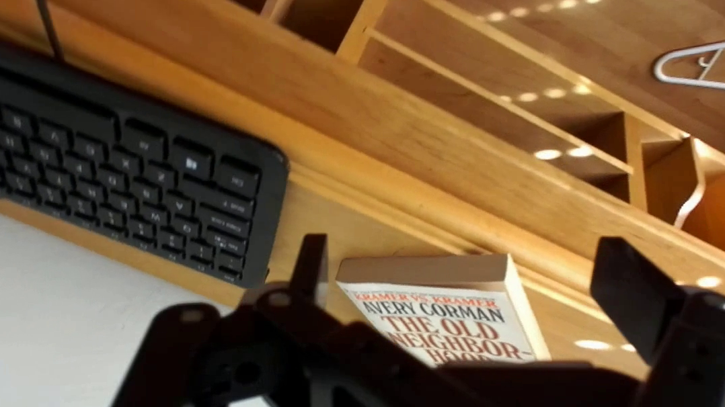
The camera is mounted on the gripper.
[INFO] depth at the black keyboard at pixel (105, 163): 0.27 m
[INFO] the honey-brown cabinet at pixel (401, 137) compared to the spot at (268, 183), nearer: the spot at (268, 183)
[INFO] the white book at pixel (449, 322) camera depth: 0.31 m
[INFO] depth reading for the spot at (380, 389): 0.08 m
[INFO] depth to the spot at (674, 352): 0.09 m
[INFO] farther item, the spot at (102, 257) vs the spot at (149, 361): the spot at (102, 257)
